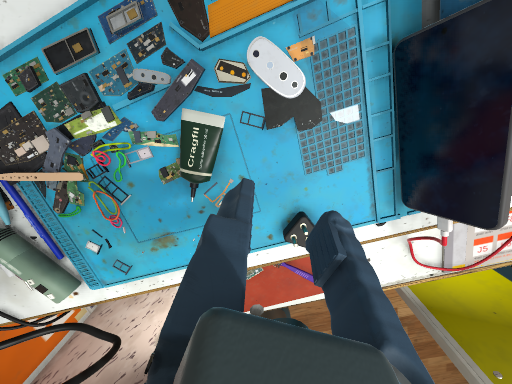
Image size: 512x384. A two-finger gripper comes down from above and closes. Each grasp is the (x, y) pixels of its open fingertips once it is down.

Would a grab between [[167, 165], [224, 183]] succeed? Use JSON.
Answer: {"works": true}

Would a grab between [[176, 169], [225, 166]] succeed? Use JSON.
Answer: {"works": true}

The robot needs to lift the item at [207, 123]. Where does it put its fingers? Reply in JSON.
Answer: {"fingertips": [[166, 151], [233, 158]]}

